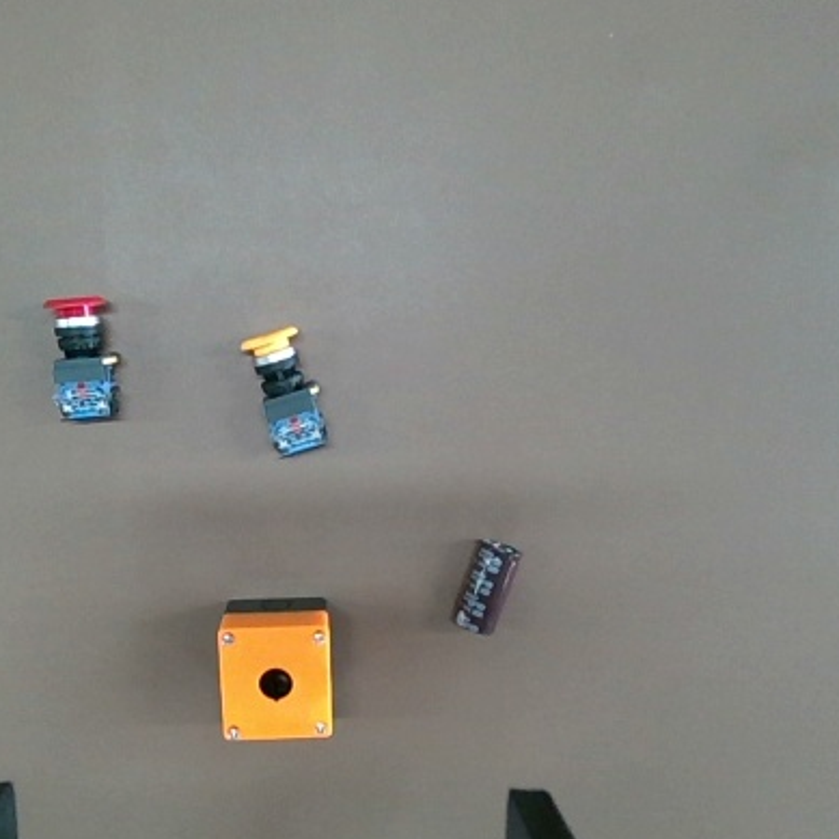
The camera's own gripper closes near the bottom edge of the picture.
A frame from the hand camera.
Am I, at my fingertips, closer than 66 cm to the orange box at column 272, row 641?
Yes

